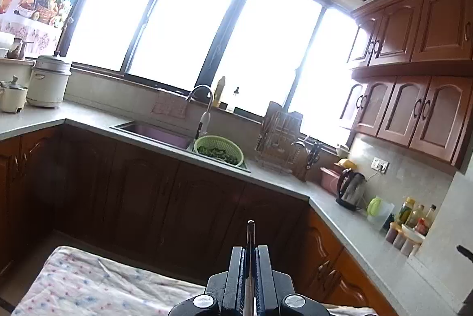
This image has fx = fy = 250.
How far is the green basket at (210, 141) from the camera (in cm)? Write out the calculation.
Real size ≈ 30.3 cm
Edge pixels: (196, 141), (243, 156)
Size in the image = sqrt((243 - 196)^2 + (156 - 141)^2) = 49 px
Distance = focal length * real size / size in the image = 250 * 30.3 / 49 = 154.6 cm
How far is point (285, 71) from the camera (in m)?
1.83
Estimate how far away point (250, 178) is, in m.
1.28
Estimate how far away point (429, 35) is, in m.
0.82
